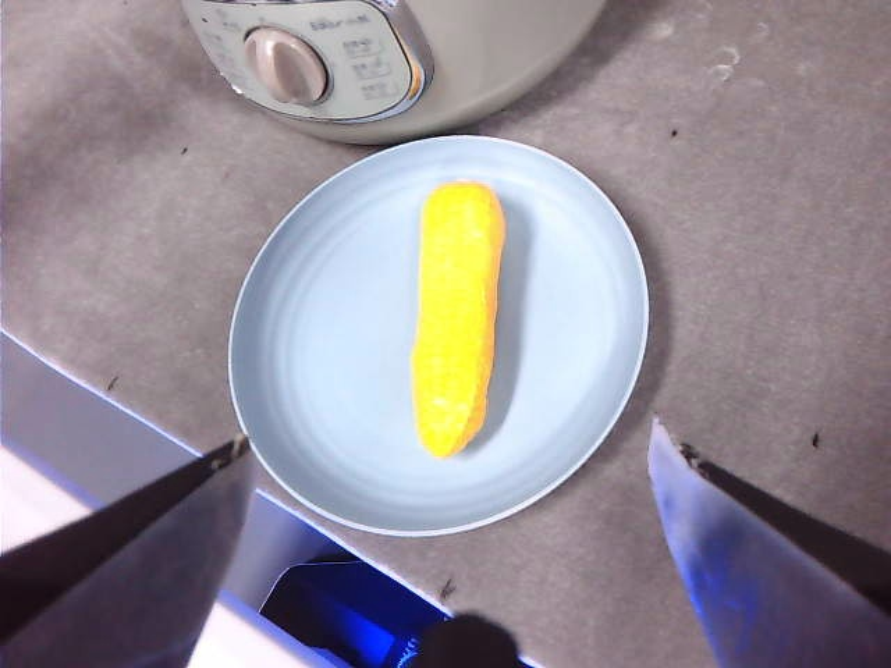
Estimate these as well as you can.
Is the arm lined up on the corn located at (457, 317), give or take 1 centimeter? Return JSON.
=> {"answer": false}
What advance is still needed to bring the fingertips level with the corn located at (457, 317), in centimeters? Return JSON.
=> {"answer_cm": 14.3}
